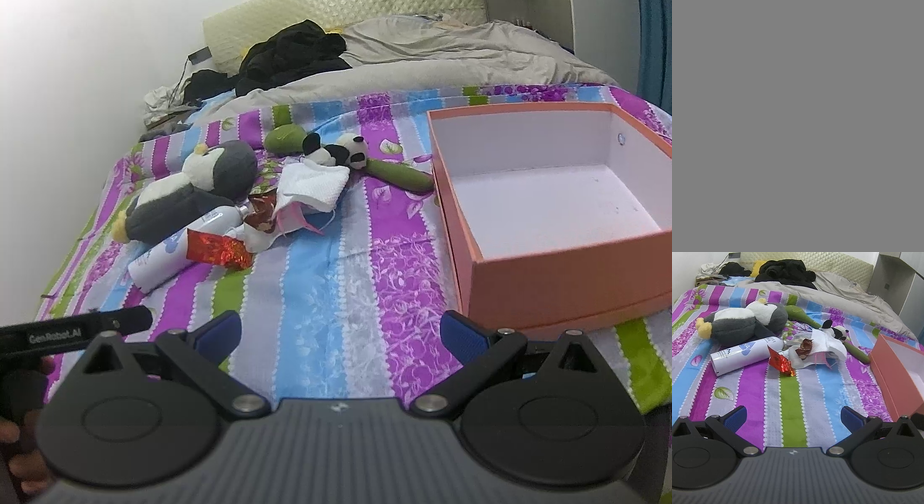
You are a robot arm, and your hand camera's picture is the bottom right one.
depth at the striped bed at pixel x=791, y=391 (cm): 34
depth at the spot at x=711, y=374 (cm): 32
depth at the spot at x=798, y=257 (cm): 137
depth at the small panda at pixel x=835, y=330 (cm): 47
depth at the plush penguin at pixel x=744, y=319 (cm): 37
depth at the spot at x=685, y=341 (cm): 39
